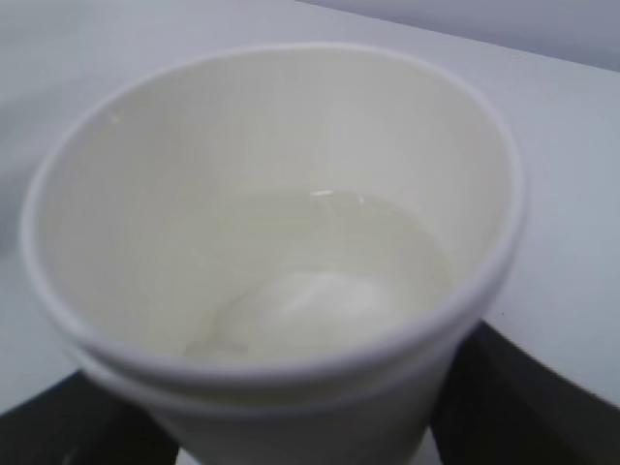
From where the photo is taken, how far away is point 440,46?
35.1 centimetres

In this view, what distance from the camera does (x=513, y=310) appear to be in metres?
0.169

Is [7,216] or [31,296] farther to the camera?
[7,216]

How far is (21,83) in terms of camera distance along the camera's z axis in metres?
0.340

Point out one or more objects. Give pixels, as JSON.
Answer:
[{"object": "cup", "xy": [271, 242]}]

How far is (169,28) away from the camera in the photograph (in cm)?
41.5

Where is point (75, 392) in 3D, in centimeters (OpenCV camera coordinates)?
(-3.7, 2.7, 7.4)

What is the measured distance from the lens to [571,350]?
6.13 inches

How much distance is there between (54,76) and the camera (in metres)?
0.349

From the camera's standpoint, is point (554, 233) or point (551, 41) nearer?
point (554, 233)

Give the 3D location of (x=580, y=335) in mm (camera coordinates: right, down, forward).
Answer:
(90, 40, 160)

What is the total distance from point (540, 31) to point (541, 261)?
21.7cm

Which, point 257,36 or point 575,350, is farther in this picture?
point 257,36

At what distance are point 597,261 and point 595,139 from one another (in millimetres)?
95

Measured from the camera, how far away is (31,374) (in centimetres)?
15.7

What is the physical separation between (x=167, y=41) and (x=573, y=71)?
30.4 cm

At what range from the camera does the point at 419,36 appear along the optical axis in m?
0.368

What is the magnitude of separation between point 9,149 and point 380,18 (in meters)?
0.293
